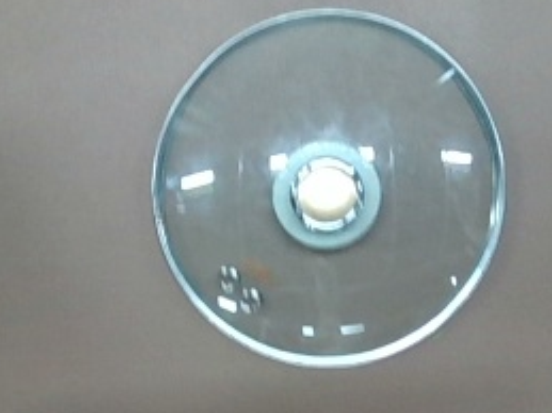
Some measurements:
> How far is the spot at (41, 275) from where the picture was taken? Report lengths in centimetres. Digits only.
58.1
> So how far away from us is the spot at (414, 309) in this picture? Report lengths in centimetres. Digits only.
57.0
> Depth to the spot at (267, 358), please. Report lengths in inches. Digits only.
22.6
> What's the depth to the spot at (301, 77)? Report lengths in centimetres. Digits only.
57.1
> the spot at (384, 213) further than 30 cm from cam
yes
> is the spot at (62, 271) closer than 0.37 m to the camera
no
